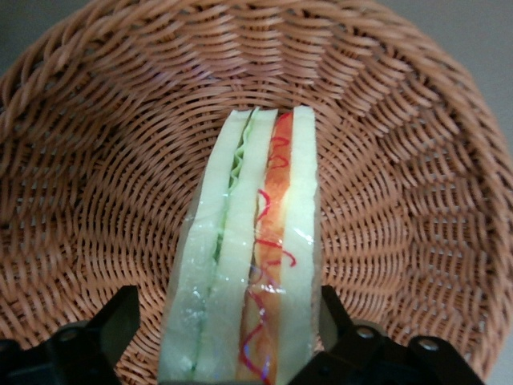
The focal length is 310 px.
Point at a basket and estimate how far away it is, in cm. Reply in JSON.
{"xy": [116, 103], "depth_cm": 17.1}
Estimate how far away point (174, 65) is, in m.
0.165
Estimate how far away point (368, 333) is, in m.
0.104
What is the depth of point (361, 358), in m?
0.091
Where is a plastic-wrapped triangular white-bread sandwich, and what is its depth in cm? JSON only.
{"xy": [241, 310], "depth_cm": 10.6}
